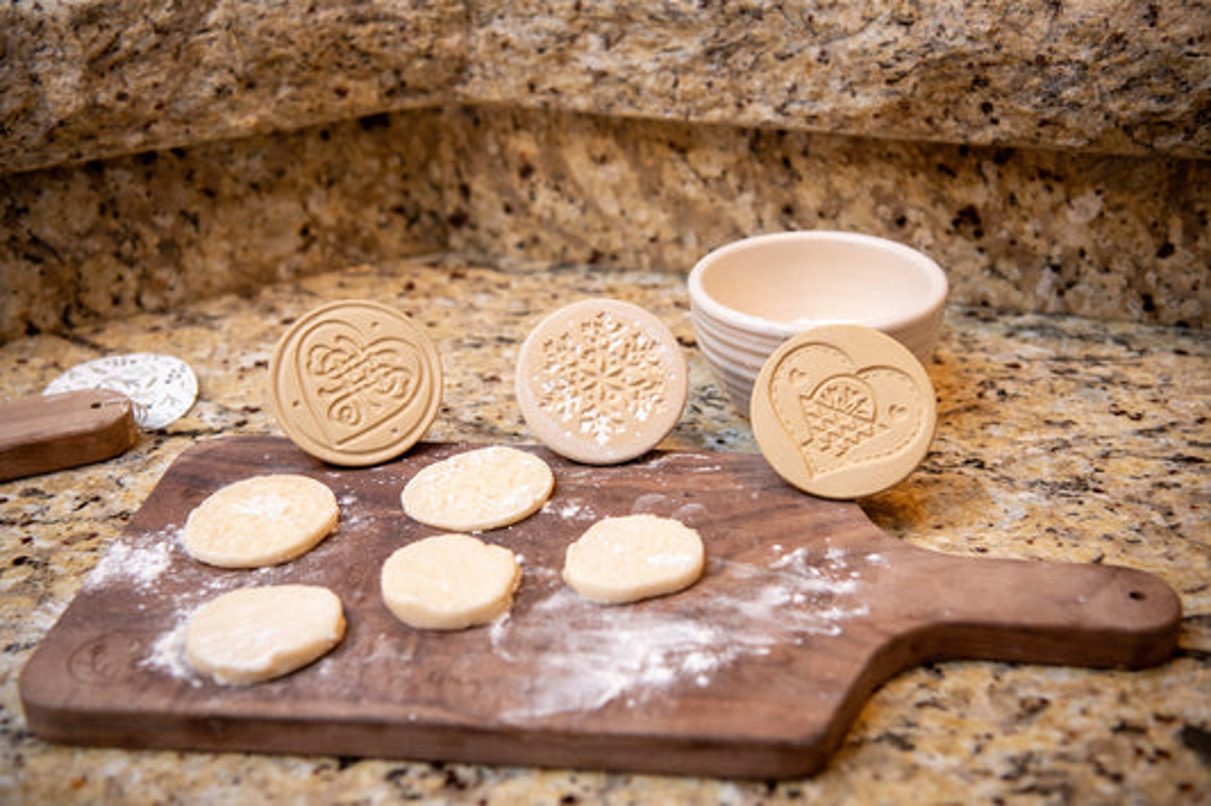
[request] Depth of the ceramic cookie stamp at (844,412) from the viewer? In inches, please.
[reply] 29.1 in
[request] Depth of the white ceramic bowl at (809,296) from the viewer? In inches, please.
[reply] 34.5 in
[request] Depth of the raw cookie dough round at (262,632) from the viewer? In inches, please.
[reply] 25.7 in
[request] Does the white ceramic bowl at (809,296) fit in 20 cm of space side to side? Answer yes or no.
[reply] Yes
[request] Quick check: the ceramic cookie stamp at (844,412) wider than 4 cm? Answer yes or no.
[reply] Yes
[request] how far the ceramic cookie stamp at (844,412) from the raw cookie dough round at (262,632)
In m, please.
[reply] 0.260 m
